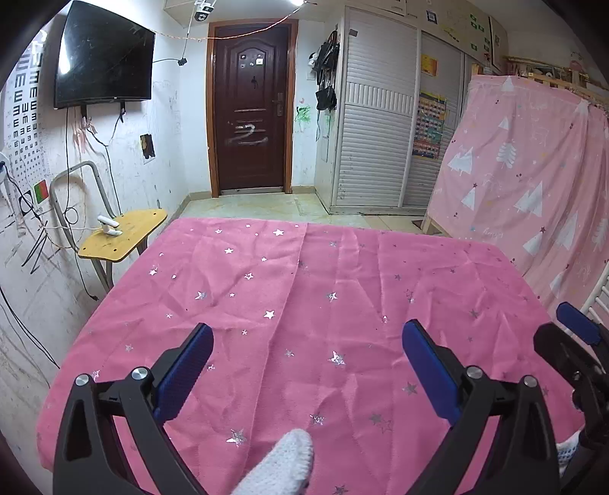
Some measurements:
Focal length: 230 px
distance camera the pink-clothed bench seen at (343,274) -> 10.1 inches.
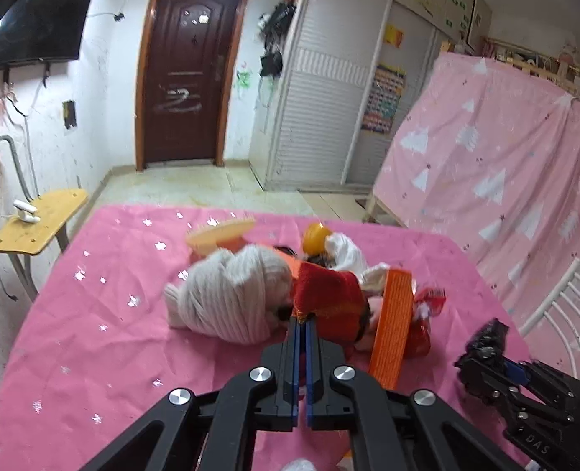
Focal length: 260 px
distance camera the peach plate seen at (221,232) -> 10.0 inches.
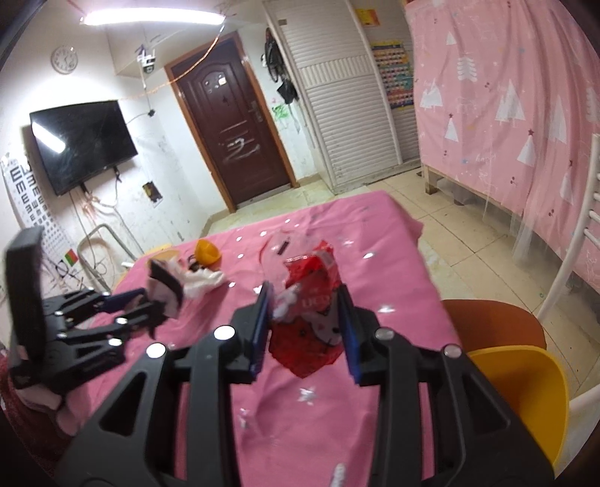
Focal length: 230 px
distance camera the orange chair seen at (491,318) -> 15.4 inches.
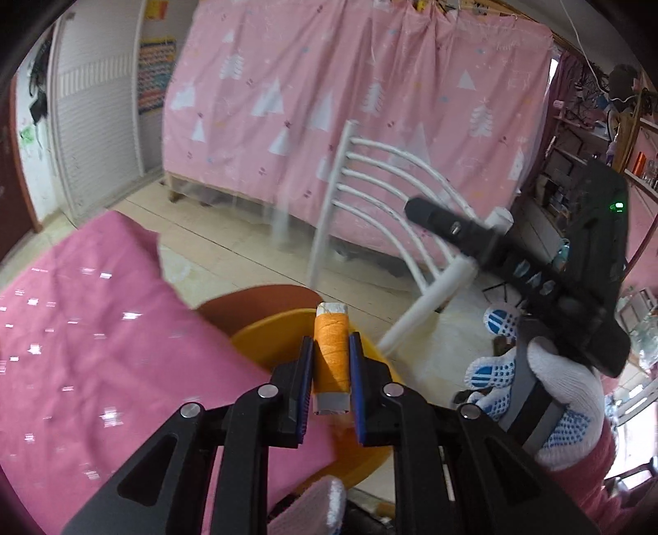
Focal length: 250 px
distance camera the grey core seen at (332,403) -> 3.9 inches.
